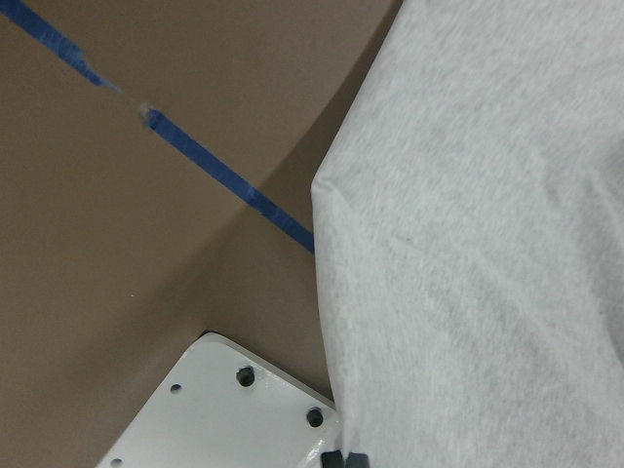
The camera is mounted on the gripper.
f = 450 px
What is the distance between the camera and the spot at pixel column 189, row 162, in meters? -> approx. 0.262 meters
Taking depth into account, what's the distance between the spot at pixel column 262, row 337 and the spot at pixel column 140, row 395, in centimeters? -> approx. 8.3 centimeters
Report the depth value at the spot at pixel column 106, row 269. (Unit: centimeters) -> approx. 26.6 centimeters
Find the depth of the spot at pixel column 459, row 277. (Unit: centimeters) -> approx. 26.1 centimeters
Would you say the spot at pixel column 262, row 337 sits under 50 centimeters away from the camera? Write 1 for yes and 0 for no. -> 1
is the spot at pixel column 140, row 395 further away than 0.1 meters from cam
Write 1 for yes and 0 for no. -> 1
